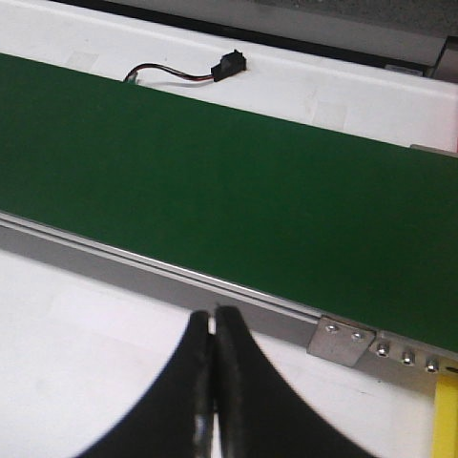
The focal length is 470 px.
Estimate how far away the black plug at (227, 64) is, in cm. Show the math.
Real span ≈ 3.8 cm
Edge pixels: (211, 72), (243, 58)
Span in pixels = √((243 − 211)² + (72 − 58)²) = 35 px
Distance from the camera = focal length × real span ÷ span in pixels = 470 × 3.8 ÷ 35 = 51.0 cm
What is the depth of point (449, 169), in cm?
34.4
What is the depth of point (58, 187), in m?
0.345
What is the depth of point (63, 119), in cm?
38.1
